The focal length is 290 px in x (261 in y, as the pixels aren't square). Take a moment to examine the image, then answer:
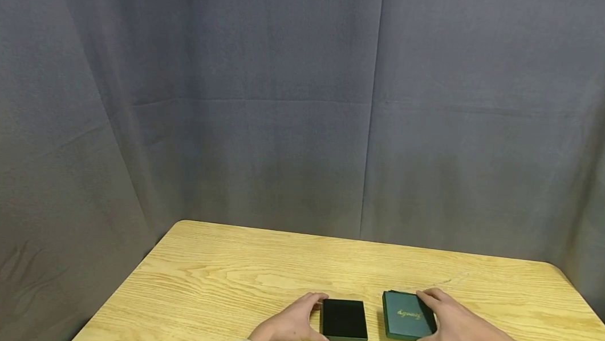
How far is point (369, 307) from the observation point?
59.0 cm

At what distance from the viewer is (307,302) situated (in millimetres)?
521

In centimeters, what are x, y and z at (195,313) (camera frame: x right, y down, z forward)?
(-21.2, 31.2, 57.0)

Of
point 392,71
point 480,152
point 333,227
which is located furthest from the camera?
point 333,227

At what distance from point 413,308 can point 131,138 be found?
665 mm

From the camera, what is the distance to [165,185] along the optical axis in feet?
2.406

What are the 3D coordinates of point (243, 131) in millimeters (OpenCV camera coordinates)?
(-135, -98, 653)

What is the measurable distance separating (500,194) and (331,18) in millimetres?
540

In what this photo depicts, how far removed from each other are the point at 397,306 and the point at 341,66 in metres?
0.503

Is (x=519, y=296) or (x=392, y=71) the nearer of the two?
(x=392, y=71)

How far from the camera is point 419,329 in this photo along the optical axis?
1.601ft

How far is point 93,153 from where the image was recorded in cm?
49.5

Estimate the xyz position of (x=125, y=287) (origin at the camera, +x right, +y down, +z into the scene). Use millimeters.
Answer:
(-382, 278, 619)

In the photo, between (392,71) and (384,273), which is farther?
(384,273)

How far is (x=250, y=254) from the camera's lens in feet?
2.329

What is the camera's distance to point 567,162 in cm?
58.2

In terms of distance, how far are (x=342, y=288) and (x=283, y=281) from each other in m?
0.132

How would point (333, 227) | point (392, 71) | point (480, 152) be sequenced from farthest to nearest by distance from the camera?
1. point (333, 227)
2. point (480, 152)
3. point (392, 71)

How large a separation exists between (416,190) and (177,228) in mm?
633

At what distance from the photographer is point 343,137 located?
625 millimetres

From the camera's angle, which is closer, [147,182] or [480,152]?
[480,152]

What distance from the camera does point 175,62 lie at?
58.7 cm

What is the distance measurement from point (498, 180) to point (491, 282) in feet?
0.837
